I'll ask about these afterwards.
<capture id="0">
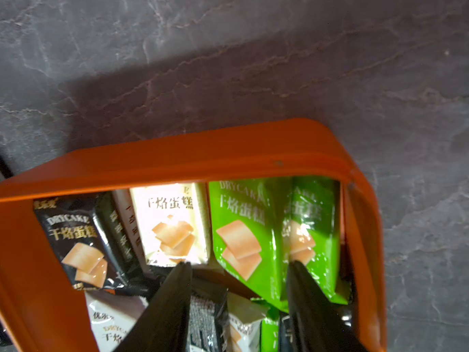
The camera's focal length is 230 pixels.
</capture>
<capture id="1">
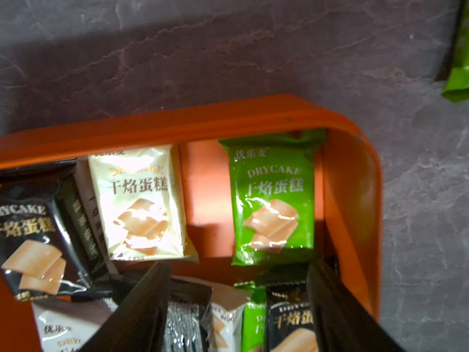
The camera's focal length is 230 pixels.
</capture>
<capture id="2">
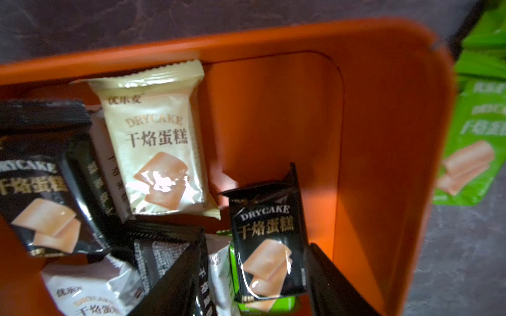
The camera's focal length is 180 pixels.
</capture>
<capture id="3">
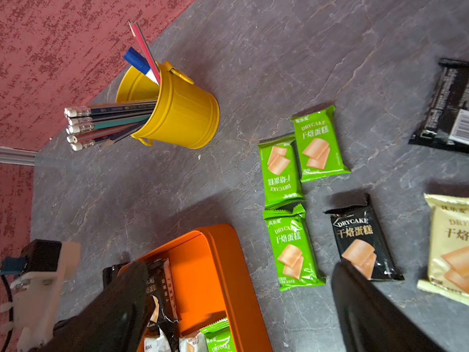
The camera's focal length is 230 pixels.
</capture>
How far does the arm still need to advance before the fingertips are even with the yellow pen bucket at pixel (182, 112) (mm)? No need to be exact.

221 mm

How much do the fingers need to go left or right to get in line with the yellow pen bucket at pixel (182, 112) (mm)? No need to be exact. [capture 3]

71 mm to the left

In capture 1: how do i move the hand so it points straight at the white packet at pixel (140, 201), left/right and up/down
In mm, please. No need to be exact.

51 mm to the left and 10 mm up

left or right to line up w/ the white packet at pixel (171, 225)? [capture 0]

left

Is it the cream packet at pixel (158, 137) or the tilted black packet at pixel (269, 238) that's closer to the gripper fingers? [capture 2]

the tilted black packet

